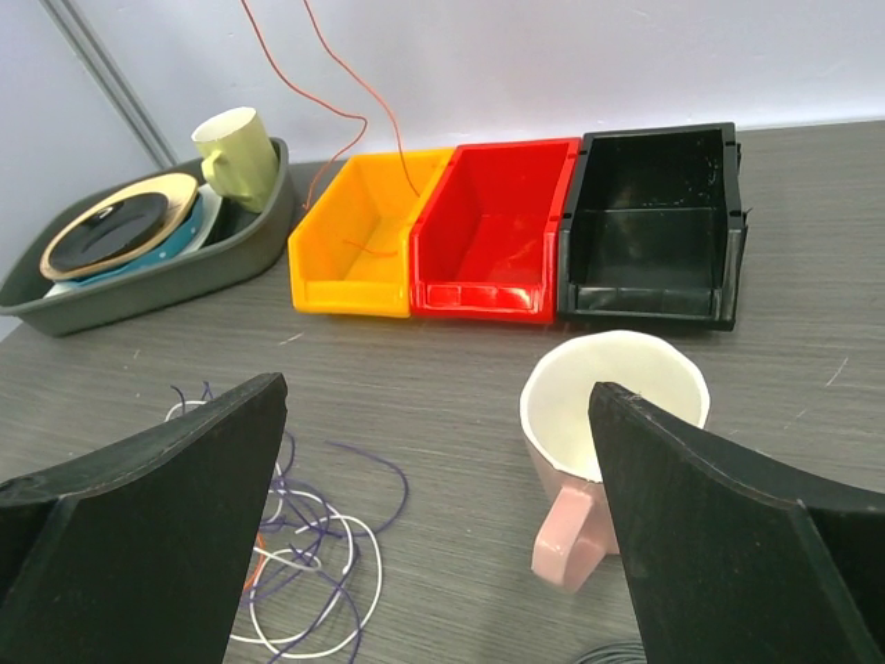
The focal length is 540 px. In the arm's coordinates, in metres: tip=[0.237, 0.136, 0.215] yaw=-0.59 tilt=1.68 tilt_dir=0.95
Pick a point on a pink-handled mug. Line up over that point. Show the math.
Pink-handled mug: pixel (575, 536)
Where the gripper would land: (546, 634)
Offset right in the image ≈ 0.027 m
Offset up in the image ≈ 0.006 m
Image right, in the arm's axes = (cos(yaw), sin(yaw)) = (cos(-0.59), sin(-0.59)) = (0.831, -0.556)
Image up, in the arm's axes = (-sin(yaw), cos(yaw)) = (0.556, 0.831)
Move = offset right · image right + offset up · image up = 0.027 · (0.831, -0.556) + 0.006 · (0.556, 0.831) = (0.026, -0.010) m
Goal = tip + move = (0.237, 0.136) + (0.026, -0.010) = (0.263, 0.126) m
Distance to move = √(0.026² + (-0.010)²) = 0.028 m
Already lined up (within 0.02 m)? 0.028 ≥ 0.02, so no
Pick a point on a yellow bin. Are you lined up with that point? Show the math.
Yellow bin: pixel (349, 245)
Where the gripper would land: (546, 634)
Offset right in the image ≈ -0.152 m
Offset up in the image ≈ 0.367 m
Image right, in the arm's axes = (cos(yaw), sin(yaw)) = (cos(-0.59), sin(-0.59)) = (0.831, -0.556)
Image up, in the arm's axes = (-sin(yaw), cos(yaw)) = (0.556, 0.831)
Move = offset right · image right + offset up · image up = -0.152 · (0.831, -0.556) + 0.367 · (0.556, 0.831) = (0.078, 0.389) m
Goal = tip + move = (0.237, 0.136) + (0.078, 0.389) = (0.315, 0.525) m
Distance to move = √(0.078² + 0.389²) = 0.397 m
Lined up (within 0.02 m)? 0.397 ≥ 0.02, so no
